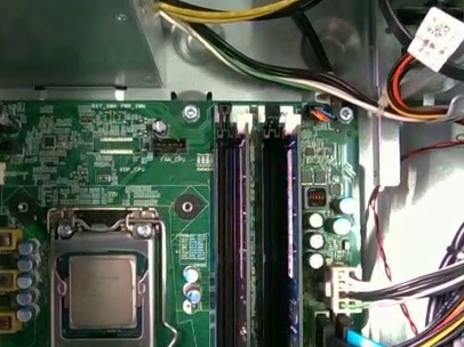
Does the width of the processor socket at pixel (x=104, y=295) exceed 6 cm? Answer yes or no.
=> No
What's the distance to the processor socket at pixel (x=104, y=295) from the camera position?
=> 200 mm
